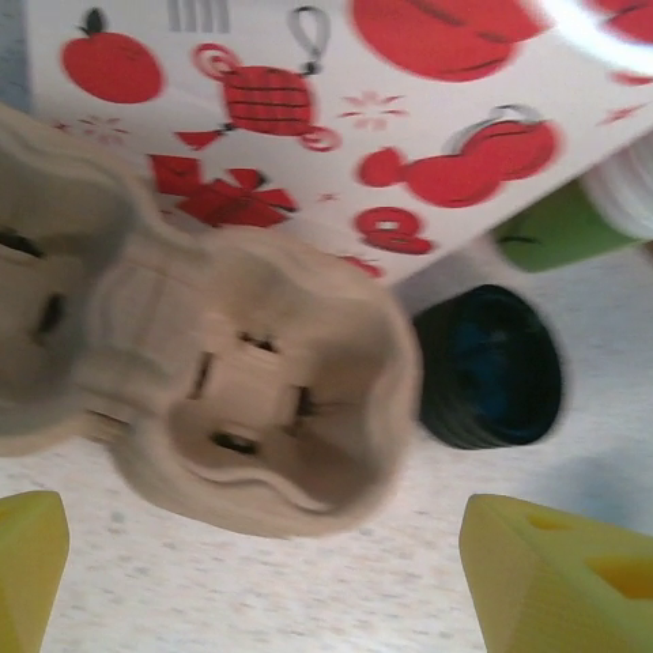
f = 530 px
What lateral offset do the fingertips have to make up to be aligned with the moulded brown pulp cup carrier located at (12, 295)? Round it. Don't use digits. Ten centimetres left.
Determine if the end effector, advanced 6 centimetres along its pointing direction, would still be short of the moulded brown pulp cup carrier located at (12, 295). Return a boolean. True
